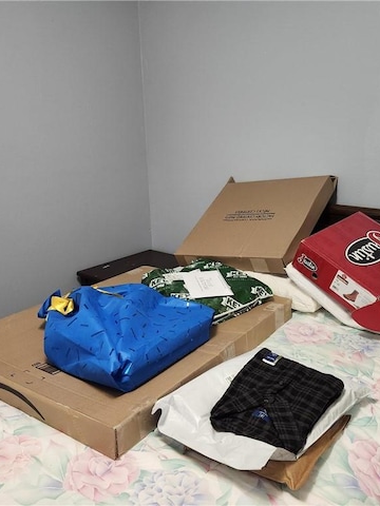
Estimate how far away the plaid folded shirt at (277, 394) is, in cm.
96.3
